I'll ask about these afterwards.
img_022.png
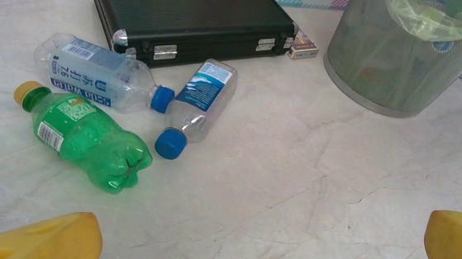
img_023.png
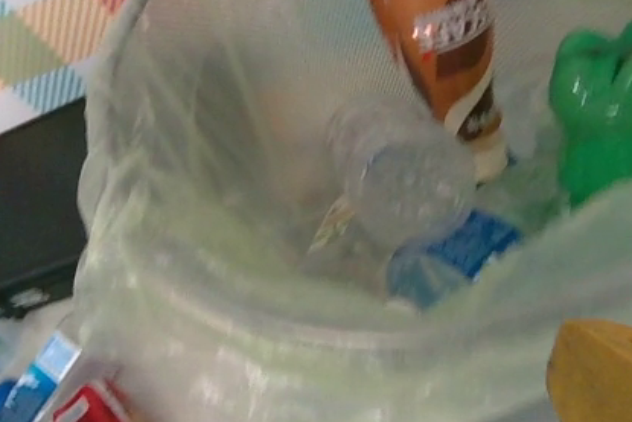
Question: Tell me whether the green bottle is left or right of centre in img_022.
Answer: left

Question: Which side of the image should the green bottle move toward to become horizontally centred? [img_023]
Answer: left

